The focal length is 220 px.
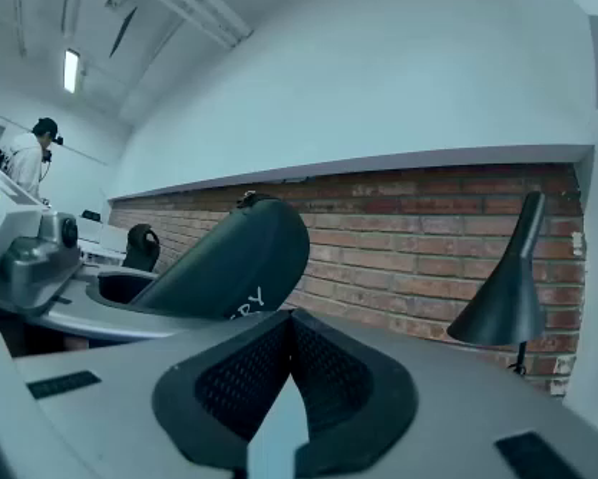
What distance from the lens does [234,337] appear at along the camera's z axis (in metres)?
0.085

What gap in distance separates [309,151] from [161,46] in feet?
9.472

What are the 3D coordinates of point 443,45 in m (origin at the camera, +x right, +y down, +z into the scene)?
(0.505, -0.639, 0.484)

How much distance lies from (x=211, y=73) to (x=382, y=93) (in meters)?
1.928

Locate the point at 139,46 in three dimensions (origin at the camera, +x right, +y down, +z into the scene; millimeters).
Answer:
(-2113, -2464, 1778)

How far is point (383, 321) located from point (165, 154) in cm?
214.5

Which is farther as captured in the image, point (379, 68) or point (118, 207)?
point (118, 207)

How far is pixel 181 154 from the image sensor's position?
1504 mm

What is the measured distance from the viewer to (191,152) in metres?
1.387

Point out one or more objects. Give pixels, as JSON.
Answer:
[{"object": "case", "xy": [222, 264]}]

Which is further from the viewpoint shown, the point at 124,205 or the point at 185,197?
the point at 124,205

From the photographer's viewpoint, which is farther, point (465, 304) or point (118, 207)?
point (118, 207)

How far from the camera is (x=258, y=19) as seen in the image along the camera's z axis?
1460 mm

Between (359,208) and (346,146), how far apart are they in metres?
0.212

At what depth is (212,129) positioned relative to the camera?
1.264m

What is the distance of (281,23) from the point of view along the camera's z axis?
3.797ft

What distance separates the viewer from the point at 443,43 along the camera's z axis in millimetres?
485

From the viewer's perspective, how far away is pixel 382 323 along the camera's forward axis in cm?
61.1
